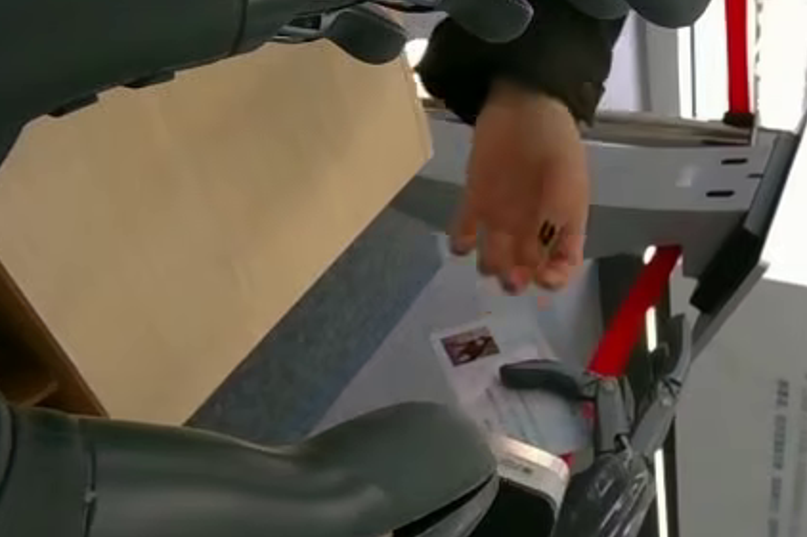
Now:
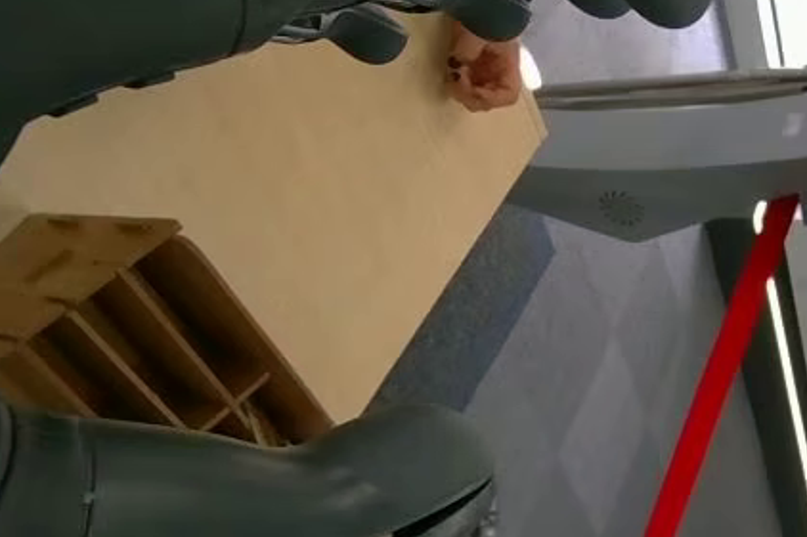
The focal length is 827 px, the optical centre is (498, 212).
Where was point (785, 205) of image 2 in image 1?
[668, 253]
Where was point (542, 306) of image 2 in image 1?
[421, 317]
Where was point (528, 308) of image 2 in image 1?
[407, 317]
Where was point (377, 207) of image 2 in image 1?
[235, 206]
